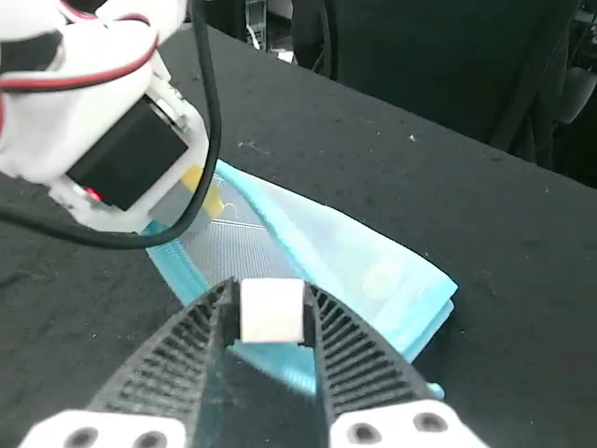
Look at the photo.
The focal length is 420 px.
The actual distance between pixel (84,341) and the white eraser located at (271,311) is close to 19.4 centimeters.
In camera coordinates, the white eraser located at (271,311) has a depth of 12.5 centimeters.
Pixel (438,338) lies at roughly 27.5 centimeters from the camera.
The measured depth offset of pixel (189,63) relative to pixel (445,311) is 25.3 centimeters.
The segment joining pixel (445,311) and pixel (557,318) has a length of 8.1 centimeters.
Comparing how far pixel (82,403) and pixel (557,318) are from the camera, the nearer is pixel (82,403).
